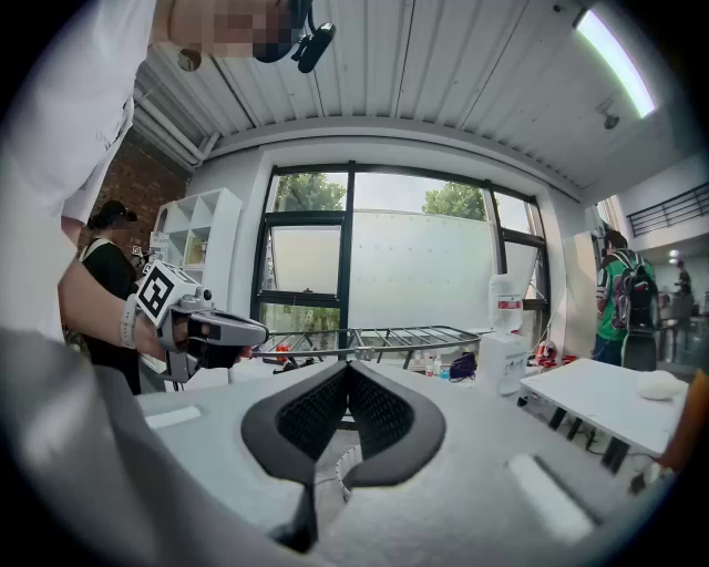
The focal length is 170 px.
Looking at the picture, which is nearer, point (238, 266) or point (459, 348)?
point (238, 266)

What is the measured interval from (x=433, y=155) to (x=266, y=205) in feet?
5.999

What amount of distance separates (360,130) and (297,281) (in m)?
1.689

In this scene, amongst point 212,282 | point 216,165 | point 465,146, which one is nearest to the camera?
point 212,282

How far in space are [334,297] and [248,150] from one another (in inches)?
75.36

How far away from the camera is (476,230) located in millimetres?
1557

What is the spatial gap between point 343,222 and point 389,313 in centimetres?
97.4

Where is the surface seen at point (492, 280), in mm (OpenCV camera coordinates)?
(1092, 1, 1079)

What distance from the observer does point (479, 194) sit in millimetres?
1617

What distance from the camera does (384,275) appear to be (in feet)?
5.165

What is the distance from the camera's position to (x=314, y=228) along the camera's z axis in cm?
169.4

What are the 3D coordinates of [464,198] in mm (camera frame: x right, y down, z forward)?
(1311, -955, 1619)

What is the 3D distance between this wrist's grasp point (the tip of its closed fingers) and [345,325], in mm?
1389

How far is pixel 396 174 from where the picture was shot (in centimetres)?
163.6

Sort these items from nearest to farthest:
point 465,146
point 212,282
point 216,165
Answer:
1. point 212,282
2. point 465,146
3. point 216,165

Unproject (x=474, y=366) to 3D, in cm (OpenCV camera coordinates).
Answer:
(120.1, 83.9, 131.9)

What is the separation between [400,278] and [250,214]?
5.150ft

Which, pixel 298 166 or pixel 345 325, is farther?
pixel 298 166

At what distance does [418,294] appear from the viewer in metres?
1.543

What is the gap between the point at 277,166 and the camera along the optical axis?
165.9 cm

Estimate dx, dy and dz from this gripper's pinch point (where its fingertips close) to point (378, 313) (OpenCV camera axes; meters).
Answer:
(0.253, 0.263, 1.443)

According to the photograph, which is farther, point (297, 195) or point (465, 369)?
point (297, 195)

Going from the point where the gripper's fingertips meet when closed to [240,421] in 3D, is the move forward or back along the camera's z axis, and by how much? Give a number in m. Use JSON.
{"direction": "back", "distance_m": 0.068}

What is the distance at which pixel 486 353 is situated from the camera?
3.379 ft

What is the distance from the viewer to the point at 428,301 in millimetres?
1532

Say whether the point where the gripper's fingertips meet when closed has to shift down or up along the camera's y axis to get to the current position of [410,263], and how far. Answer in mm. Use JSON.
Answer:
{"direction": "up", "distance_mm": 224}

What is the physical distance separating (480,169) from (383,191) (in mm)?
1169
